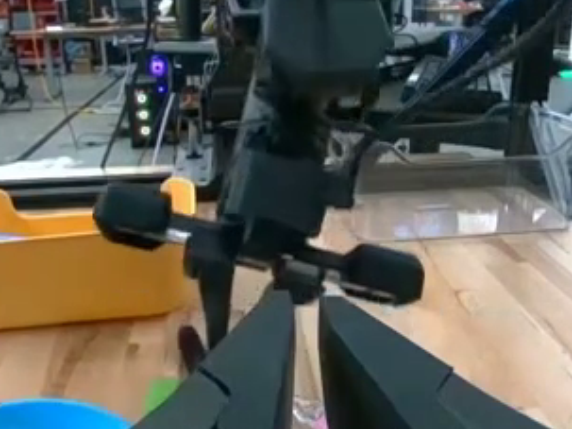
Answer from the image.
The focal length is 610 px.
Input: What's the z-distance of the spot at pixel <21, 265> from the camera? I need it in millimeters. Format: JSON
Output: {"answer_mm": 455}
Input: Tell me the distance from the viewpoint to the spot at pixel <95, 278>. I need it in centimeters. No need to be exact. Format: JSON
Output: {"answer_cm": 47}
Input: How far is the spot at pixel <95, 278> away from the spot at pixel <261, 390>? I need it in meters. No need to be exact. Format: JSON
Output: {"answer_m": 0.43}
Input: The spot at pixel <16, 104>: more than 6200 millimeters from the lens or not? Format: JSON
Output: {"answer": false}
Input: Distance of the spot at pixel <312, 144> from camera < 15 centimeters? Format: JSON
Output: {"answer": false}
